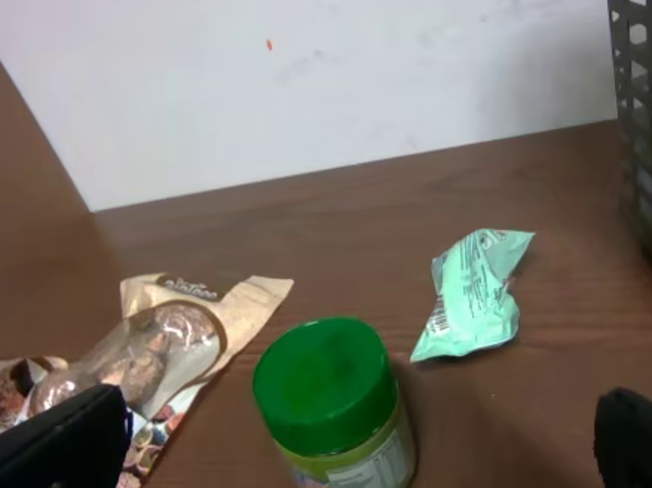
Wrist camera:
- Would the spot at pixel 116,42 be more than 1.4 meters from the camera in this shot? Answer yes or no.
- No
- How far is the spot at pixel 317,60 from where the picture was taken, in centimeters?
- 57.2 centimeters
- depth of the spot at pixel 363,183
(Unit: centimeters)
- 58.4 centimeters
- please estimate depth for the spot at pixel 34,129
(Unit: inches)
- 26.8 inches
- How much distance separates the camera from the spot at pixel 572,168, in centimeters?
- 47.8 centimeters
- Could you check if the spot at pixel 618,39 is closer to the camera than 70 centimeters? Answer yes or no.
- Yes
